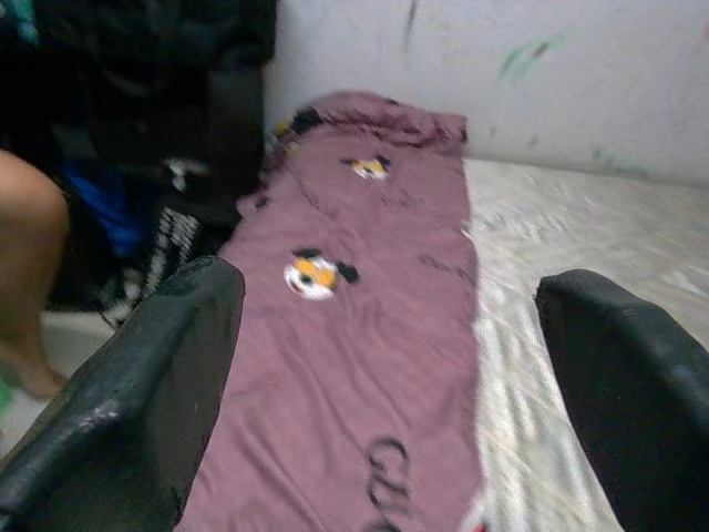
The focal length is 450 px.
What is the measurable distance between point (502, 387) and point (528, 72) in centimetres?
95.9

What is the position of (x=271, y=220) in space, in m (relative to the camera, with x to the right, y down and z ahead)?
(-0.160, -0.080, 0.879)

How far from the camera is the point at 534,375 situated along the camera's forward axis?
2.052ft

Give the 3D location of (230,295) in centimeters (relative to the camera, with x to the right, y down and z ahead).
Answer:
(-2.5, 0.7, 9.0)

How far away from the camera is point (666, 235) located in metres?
1.01

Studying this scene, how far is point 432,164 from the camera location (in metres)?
1.17

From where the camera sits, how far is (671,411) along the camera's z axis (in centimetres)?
6.1

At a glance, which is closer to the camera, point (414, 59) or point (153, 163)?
point (153, 163)

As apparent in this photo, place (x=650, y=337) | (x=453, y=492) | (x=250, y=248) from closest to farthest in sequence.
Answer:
(x=650, y=337), (x=453, y=492), (x=250, y=248)

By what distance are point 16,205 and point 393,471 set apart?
2.175 feet

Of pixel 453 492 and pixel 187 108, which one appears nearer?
pixel 453 492

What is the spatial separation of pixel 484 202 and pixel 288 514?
0.85 meters

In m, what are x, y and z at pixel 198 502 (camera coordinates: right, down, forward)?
(-0.146, 0.226, 0.422)

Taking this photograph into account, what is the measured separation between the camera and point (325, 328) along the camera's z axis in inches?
25.20

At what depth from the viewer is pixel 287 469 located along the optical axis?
0.45m

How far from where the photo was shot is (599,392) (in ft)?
0.26

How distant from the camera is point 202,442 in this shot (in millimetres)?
79

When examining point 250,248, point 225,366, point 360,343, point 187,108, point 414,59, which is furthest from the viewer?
point 414,59

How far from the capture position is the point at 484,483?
0.45m

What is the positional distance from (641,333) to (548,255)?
897mm

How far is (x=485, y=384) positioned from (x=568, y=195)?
2.464 feet

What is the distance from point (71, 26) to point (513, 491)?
43.07 inches
